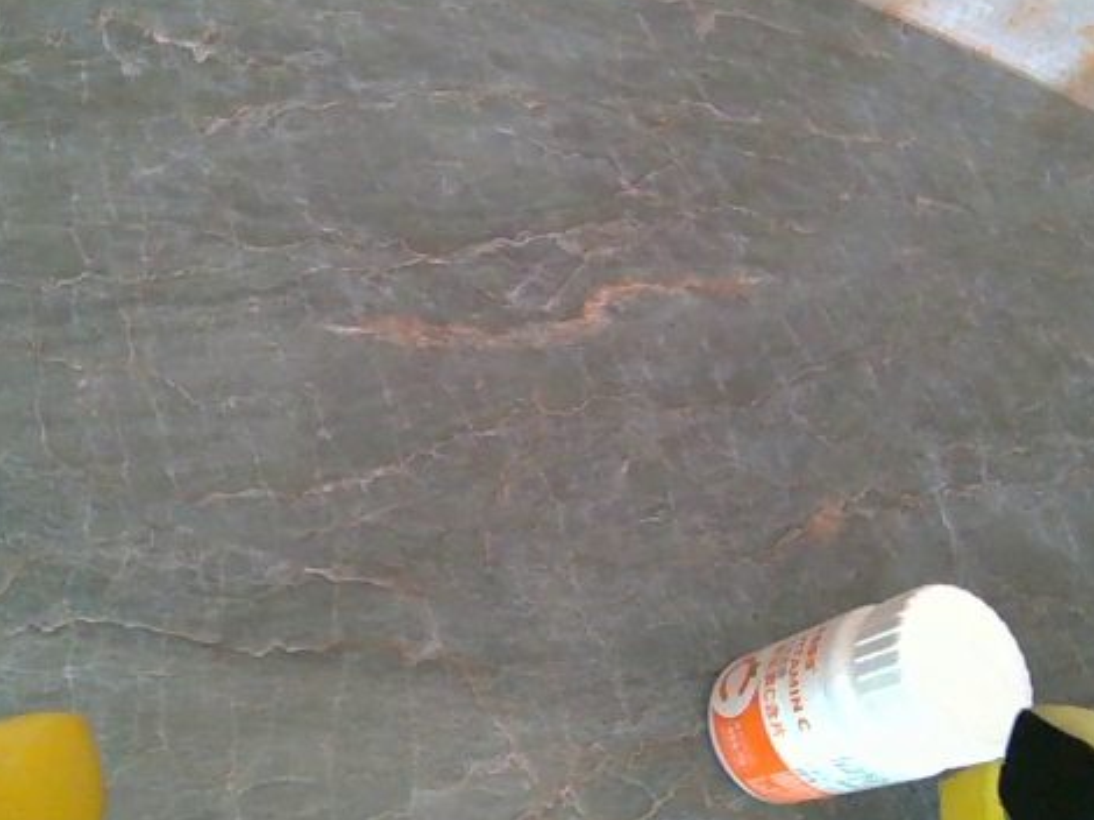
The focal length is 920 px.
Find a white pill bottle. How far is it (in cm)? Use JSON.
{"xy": [901, 690], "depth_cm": 20.9}
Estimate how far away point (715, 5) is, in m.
0.462
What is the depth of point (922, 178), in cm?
46.5
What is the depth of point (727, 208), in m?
0.391
